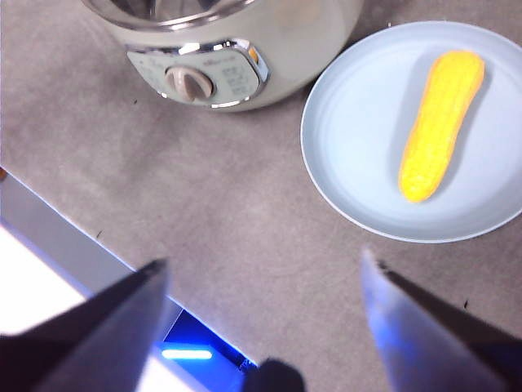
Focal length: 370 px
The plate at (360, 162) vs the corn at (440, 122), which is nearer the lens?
The corn
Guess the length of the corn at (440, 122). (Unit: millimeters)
Roughly 131mm
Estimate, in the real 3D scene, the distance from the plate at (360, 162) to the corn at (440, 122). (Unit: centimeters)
Roughly 7.3cm
